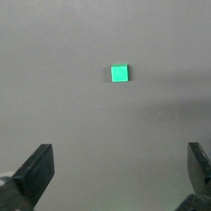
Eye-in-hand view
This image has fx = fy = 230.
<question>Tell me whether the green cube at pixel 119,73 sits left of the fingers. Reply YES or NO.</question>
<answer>YES</answer>
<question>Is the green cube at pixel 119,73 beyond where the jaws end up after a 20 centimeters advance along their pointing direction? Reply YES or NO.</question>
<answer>YES</answer>
